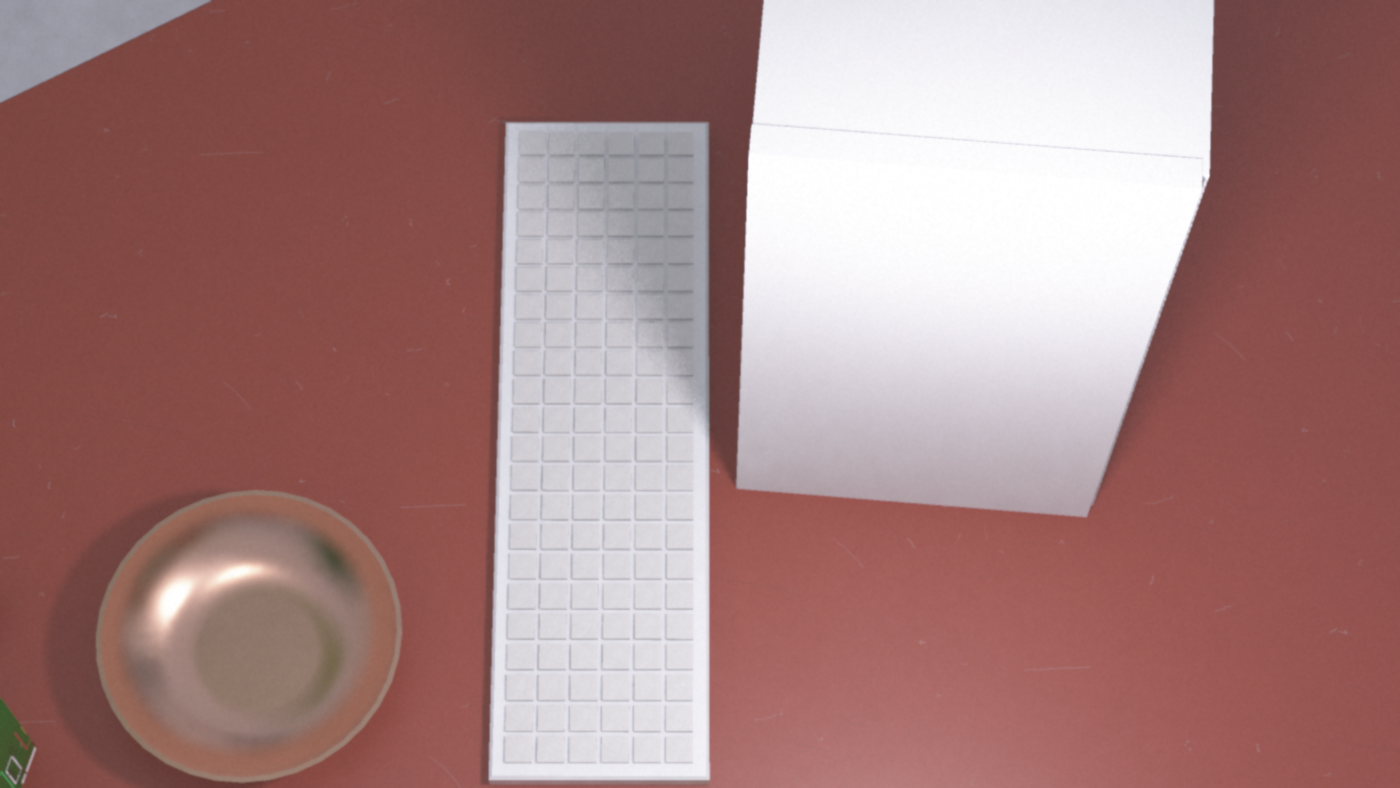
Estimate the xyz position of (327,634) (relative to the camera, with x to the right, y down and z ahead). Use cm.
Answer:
(-22.5, 14.5, 185.8)

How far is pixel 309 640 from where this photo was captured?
73.12 inches

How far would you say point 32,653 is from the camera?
1858 millimetres

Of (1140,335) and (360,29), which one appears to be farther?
(360,29)

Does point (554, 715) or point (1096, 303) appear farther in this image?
point (554, 715)

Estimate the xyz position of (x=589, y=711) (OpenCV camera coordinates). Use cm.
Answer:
(-6.6, 18.8, 182.8)

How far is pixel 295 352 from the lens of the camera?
1933mm

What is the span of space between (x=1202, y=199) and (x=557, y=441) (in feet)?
1.460

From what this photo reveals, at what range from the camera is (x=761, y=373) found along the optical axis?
5.659 ft

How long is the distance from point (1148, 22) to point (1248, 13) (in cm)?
54.7

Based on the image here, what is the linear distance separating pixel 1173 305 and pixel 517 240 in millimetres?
416

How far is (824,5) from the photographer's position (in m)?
1.504

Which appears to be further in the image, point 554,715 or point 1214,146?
point 1214,146

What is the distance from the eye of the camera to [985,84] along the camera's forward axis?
4.883 ft

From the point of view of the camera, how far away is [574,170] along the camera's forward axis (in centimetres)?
196.5

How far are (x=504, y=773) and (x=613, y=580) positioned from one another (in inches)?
5.33

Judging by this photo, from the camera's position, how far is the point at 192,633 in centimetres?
185.9
